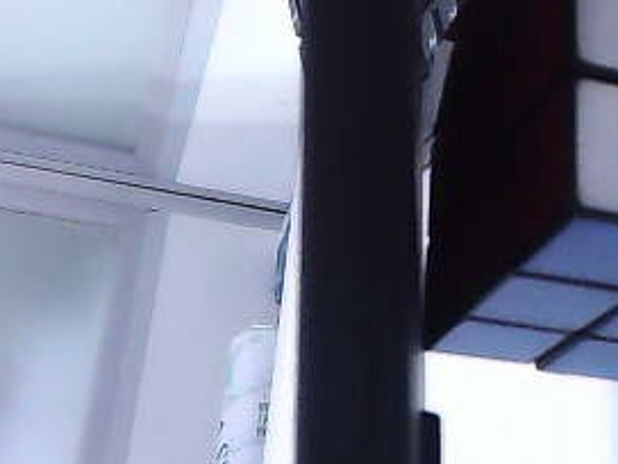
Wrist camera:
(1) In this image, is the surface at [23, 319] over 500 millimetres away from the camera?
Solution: yes
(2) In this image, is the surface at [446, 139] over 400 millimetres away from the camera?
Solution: no
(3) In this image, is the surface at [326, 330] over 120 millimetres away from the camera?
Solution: no
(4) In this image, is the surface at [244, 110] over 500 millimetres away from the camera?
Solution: yes
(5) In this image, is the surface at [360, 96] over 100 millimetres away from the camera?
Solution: no
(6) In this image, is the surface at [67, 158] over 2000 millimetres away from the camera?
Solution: no
